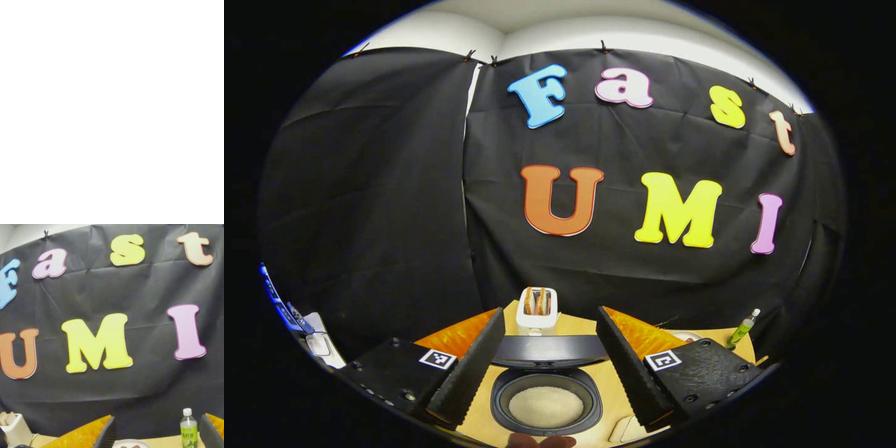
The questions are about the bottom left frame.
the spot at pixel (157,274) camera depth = 87.2 cm.
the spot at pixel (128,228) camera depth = 93.1 cm.
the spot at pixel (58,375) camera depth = 87.0 cm.
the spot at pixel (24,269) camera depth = 91.3 cm.
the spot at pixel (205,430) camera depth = 10.5 cm.
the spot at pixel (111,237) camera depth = 93.2 cm.
